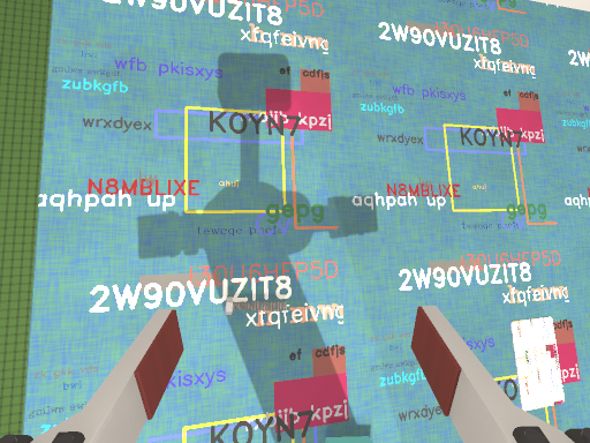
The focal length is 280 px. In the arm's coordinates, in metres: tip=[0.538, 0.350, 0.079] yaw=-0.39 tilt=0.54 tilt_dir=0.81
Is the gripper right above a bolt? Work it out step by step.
Bolt: at (254, 306)
Where the gripper would land: (268, 295)
Gap right in the image ≈ -0.013 m
Gap up in the image ≈ -0.006 m
Image right, in the arm's axes = (cos(yaw), sin(yaw)) = (cos(-0.39), sin(-0.39)) = (0.925, -0.380)
Image up, in the arm's axes = (-sin(yaw), cos(yaw)) = (0.380, 0.925)
Move = gap right * image right + gap up * image up = -0.013 * (0.925, -0.380) + (-0.006) * (0.380, 0.925) = (-0.014, -0.001) m
New position = tip + move = (0.538, 0.350) + (-0.014, -0.001) = (0.524, 0.349) m
Distance to move = sqrt((-0.014)^2 + (-0.001)^2) = 0.014 m
Lined up (within 0.02 m)? 0.014 < 0.02, so yes
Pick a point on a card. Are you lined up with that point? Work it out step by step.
Card: at (537, 362)
Where the gripper would land: (268, 295)
Gap right in the image ≈ 0.276 m
Gap up in the image ≈ -0.078 m
Image right, in the arm's axes = (cos(yaw), sin(yaw)) = (cos(-0.39), sin(-0.39)) = (0.925, -0.380)
Image up, in the arm's axes = (-sin(yaw), cos(yaw)) = (0.380, 0.925)
Move = gap right * image right + gap up * image up = 0.276 * (0.925, -0.380) + (-0.078) * (0.380, 0.925) = (0.226, -0.177) m
New position = tip + move = (0.538, 0.350) + (0.226, -0.177) = (0.764, 0.173) m
Distance to move = sqrt(0.226^2 + (-0.177)^2) = 0.287 m
Lined up (within 0.02 m)? 0.287 >= 0.02, so no
